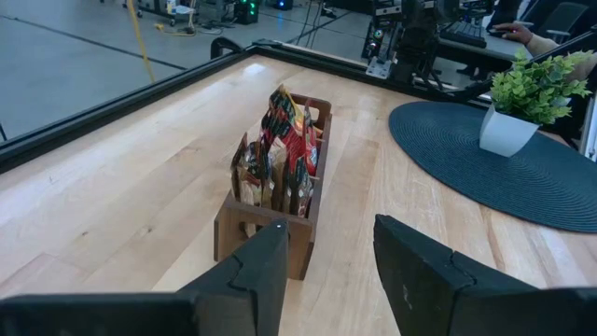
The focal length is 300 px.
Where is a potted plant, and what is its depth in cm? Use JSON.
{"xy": [532, 89], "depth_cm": 43.6}
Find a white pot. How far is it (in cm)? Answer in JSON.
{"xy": [506, 132], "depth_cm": 48.0}
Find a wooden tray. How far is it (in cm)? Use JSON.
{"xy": [237, 213], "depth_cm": 22.4}
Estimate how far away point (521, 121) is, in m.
0.460
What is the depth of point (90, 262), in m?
0.235
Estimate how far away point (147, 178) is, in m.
0.324
